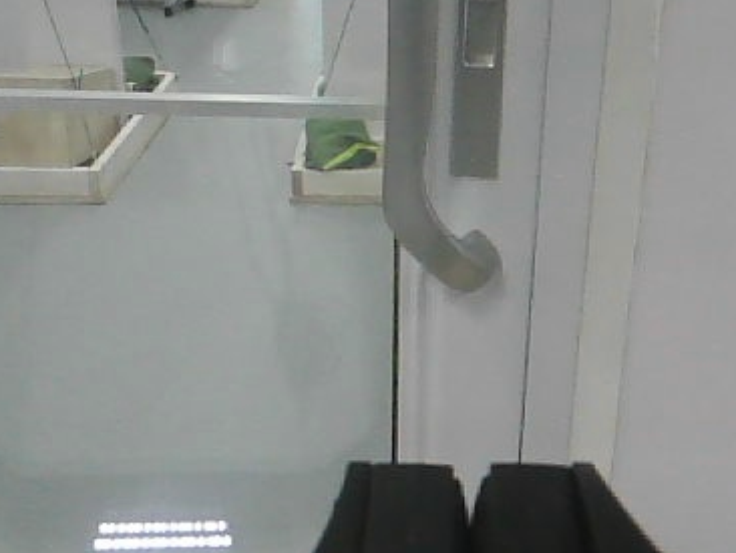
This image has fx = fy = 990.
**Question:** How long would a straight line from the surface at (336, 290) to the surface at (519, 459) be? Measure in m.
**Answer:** 0.154

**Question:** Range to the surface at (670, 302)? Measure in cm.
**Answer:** 58.5

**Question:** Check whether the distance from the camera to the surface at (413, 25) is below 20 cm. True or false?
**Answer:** false

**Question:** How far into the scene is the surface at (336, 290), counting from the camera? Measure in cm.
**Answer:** 61.1

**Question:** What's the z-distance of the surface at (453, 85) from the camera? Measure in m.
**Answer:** 0.521

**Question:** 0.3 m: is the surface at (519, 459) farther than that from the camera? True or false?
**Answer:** true

